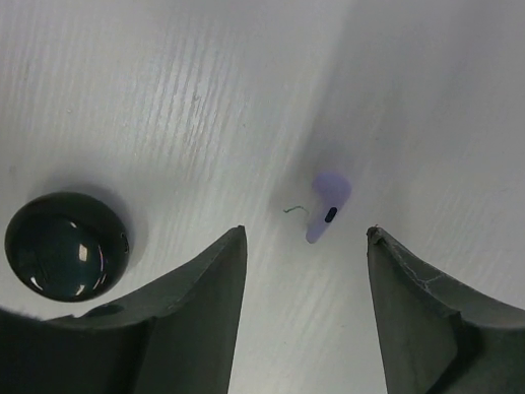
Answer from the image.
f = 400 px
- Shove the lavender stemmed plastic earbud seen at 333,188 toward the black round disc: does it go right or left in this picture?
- Left
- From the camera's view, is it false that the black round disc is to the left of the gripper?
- No
